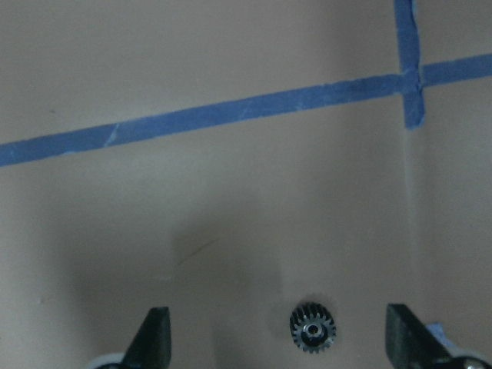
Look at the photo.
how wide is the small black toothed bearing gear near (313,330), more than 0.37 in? yes
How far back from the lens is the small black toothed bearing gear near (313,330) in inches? 7.1 in
